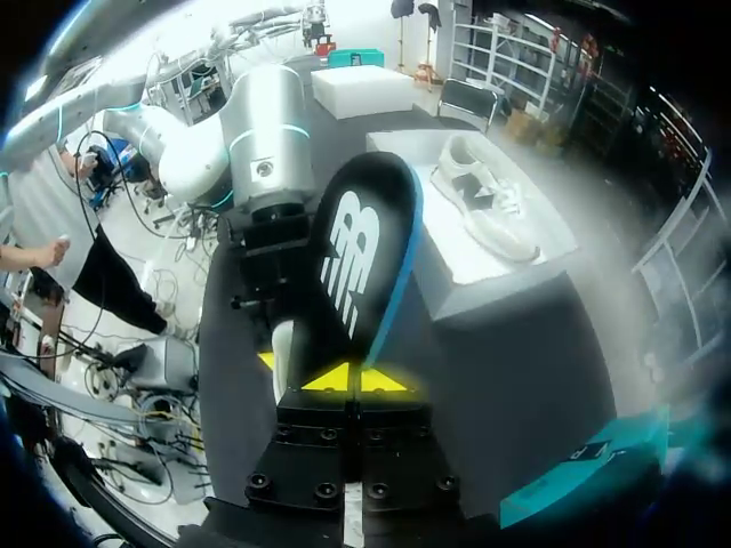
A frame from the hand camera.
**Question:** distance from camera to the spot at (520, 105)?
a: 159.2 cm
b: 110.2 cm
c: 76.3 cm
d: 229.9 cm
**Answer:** d

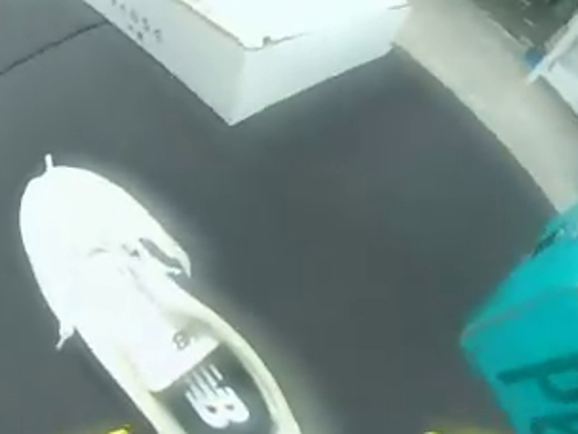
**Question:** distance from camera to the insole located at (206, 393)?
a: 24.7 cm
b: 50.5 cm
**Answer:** a

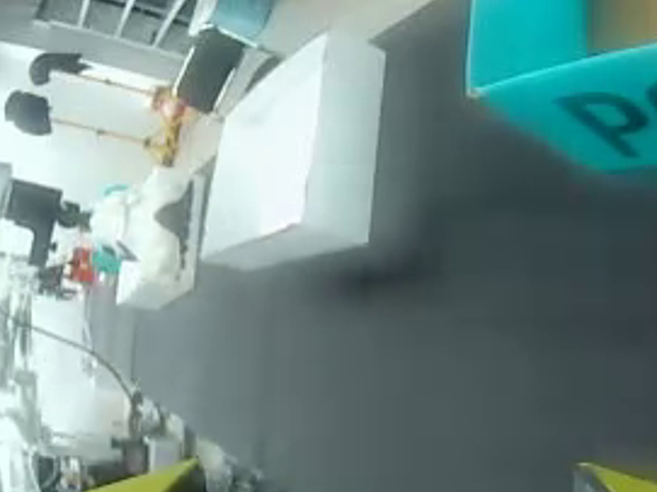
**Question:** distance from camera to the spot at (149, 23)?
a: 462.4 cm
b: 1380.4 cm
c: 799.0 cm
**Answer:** a

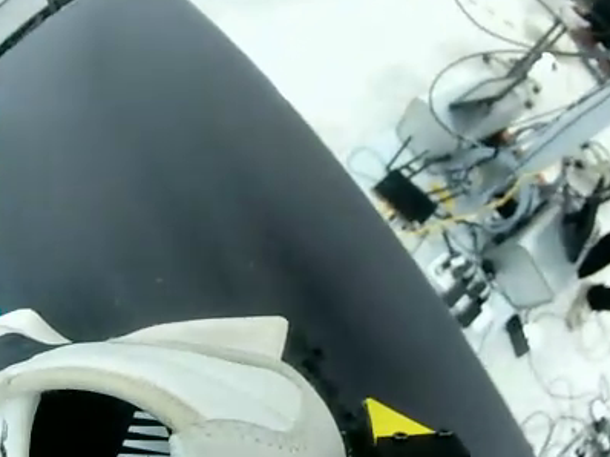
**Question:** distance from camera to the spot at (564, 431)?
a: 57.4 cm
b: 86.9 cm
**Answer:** b

